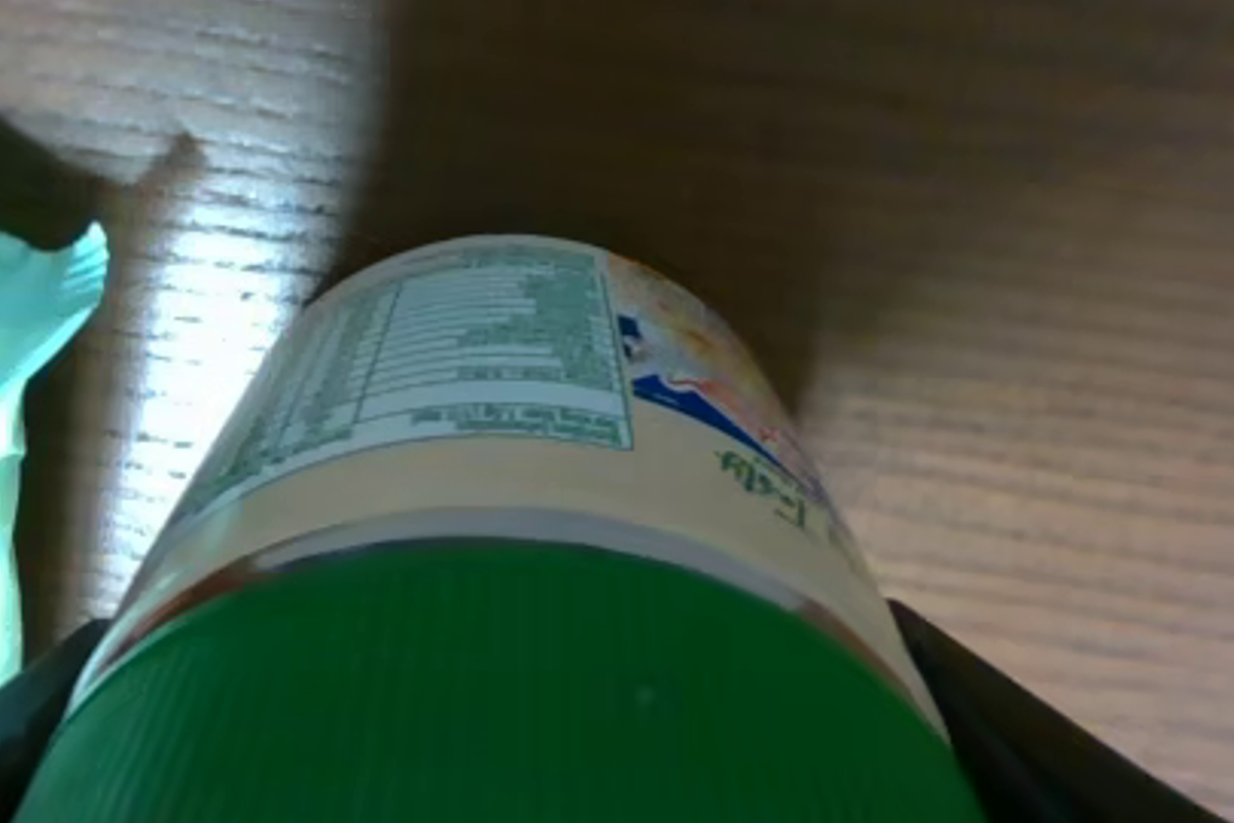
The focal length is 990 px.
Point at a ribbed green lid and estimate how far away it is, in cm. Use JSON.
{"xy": [443, 711], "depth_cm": 5.4}
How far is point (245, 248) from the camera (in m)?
0.115
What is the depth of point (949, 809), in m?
0.059
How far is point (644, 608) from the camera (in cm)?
6.0
